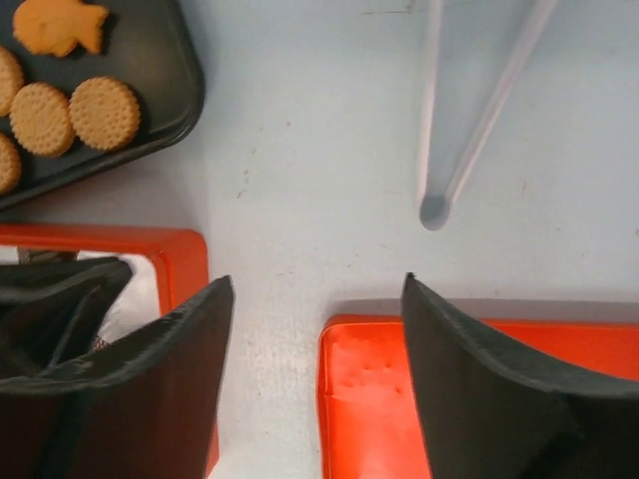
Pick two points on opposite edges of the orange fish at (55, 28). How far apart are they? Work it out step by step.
Actual size: about 5.9 cm
Endpoints: (13, 28), (102, 28)
Size in the image = 102 - 13 = 89 px
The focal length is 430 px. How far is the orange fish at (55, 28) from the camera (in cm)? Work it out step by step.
Distance from the camera = focal length * actual size / size in the image = 430 * 5.9 / 89 = 28.5 cm
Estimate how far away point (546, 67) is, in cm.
24.1
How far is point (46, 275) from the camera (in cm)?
19.9
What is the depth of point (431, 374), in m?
0.111
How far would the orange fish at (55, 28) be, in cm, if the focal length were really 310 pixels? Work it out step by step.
Distance from the camera = focal length * actual size / size in the image = 310 * 5.9 / 89 = 20.6 cm
